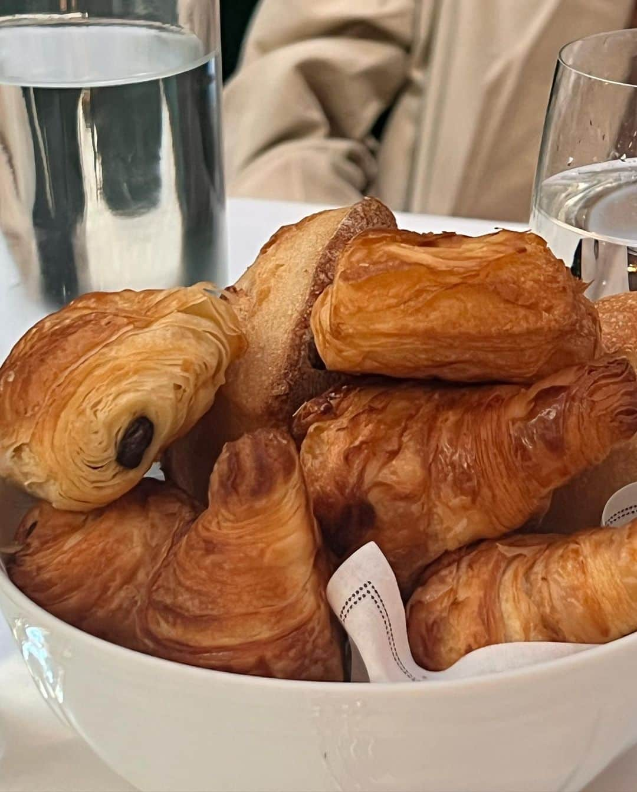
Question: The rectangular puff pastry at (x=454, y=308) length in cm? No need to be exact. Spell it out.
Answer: eight centimetres

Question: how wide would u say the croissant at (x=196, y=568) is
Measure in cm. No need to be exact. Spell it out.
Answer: six centimetres

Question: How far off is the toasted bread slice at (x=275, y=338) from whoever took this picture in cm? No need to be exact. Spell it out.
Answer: forty-nine centimetres

